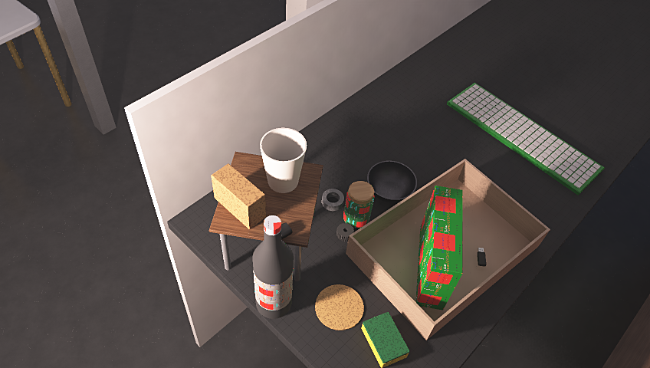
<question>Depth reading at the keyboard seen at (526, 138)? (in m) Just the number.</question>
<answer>1.50</answer>
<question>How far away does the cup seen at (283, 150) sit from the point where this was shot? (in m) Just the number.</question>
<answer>1.12</answer>
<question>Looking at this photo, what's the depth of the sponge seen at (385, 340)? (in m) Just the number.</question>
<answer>1.10</answer>
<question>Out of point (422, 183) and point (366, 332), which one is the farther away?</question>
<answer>point (422, 183)</answer>
